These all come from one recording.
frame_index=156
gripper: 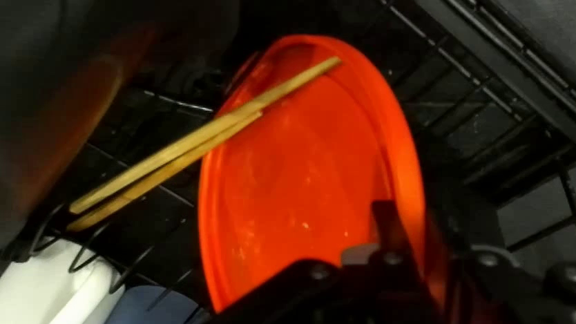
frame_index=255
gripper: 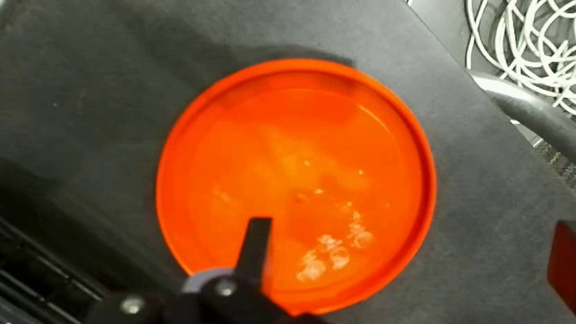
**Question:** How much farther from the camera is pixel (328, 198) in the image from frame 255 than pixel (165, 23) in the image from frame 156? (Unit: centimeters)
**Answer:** 10.2 cm.

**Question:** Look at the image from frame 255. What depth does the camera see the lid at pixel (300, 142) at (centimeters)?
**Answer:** 27.8 cm.

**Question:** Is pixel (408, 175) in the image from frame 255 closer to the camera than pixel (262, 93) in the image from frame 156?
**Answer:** No.

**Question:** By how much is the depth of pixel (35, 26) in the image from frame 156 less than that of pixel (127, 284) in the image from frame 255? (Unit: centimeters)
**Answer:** 18.0 cm.

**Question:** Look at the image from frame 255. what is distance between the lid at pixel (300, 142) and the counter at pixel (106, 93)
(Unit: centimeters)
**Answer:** 10.2 cm.

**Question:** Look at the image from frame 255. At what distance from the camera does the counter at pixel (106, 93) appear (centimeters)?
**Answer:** 26.6 cm.

